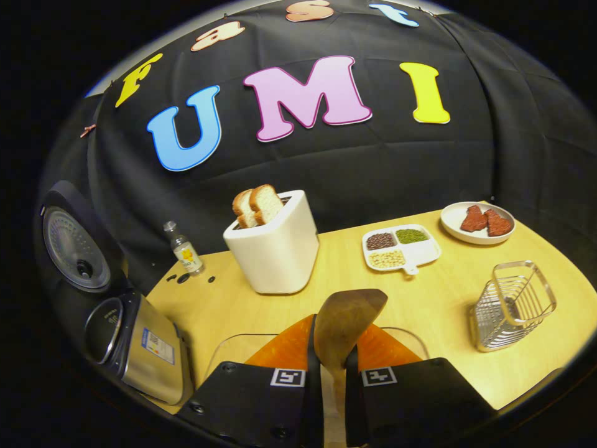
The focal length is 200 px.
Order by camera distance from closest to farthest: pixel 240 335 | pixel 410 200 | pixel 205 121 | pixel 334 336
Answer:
pixel 334 336 < pixel 240 335 < pixel 205 121 < pixel 410 200

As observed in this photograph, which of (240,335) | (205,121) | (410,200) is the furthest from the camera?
(410,200)

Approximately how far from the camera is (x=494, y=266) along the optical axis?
0.231 meters

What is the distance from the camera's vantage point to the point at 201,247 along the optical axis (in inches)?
27.99

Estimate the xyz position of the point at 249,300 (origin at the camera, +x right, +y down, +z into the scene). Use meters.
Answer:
(-0.115, 0.189, 0.403)

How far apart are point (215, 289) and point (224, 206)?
305mm

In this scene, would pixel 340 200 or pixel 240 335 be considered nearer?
pixel 240 335

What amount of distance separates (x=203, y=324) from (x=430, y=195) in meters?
0.829

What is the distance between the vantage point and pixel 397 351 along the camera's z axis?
0.072m

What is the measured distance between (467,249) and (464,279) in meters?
0.102

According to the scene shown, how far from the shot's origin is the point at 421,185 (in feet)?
1.940

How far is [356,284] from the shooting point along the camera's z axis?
347 mm

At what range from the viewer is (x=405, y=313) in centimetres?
24.5

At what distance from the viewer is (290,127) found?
53.1 centimetres

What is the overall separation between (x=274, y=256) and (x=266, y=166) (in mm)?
361

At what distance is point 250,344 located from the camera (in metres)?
0.286

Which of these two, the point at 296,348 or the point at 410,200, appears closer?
the point at 296,348

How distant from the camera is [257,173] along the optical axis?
1.944 feet

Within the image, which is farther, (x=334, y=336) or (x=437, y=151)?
(x=437, y=151)

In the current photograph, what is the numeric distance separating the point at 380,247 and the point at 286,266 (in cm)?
21.4

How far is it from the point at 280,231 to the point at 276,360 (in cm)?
26.3

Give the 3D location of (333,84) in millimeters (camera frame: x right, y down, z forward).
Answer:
(83, -487, 464)

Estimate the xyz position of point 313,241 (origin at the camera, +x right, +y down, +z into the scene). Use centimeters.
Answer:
(3.6, 4.6, 47.0)
